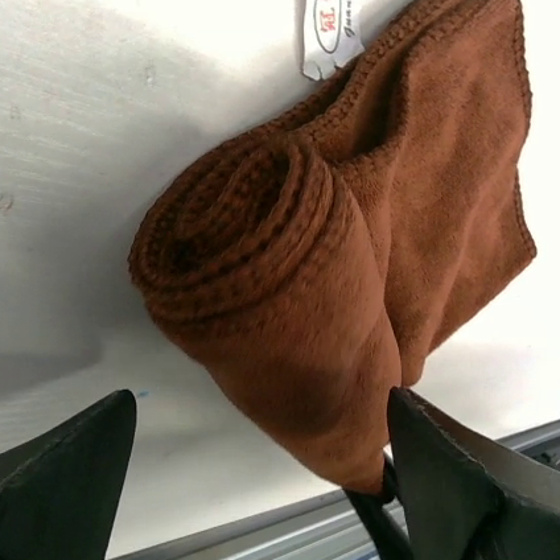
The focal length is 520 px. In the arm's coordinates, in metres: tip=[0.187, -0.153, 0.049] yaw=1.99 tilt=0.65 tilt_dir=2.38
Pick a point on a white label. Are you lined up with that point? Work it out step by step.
White label: pixel (330, 21)
Where the gripper would land, going straight down: (262, 394)
Gap right in the picture ≈ 0.051 m
Gap up in the picture ≈ 0.088 m
Picture right, in the arm's axes = (cos(yaw), sin(yaw)) = (cos(1.99), sin(1.99)) = (-0.407, 0.913)
Picture up, in the arm's axes = (-sin(yaw), cos(yaw)) = (-0.913, -0.407)
Move = gap right · picture right + gap up · picture up = 0.051 · (-0.407, 0.913) + 0.088 · (-0.913, -0.407) = (-0.101, 0.011) m
New position = tip + move = (0.187, -0.153) + (-0.101, 0.011) = (0.086, -0.142) m
Distance to move = √((-0.101)² + 0.011²) = 0.102 m
Lined up (within 0.02 m)? 0.102 ≥ 0.02, so no
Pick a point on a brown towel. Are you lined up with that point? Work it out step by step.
Brown towel: pixel (330, 242)
Where the gripper would land, going straight down: (262, 394)
Gap right in the picture ≈ 0.017 m
Gap up in the picture ≈ 0.046 m
Picture right, in the arm's axes = (cos(yaw), sin(yaw)) = (cos(1.99), sin(1.99)) = (-0.407, 0.913)
Picture up, in the arm's axes = (-sin(yaw), cos(yaw)) = (-0.913, -0.407)
Move = gap right · picture right + gap up · picture up = 0.017 · (-0.407, 0.913) + 0.046 · (-0.913, -0.407) = (-0.049, -0.003) m
New position = tip + move = (0.187, -0.153) + (-0.049, -0.003) = (0.138, -0.156) m
Distance to move = √((-0.049)² + (-0.003)²) = 0.049 m
Lined up (within 0.02 m)? 0.049 ≥ 0.02, so no
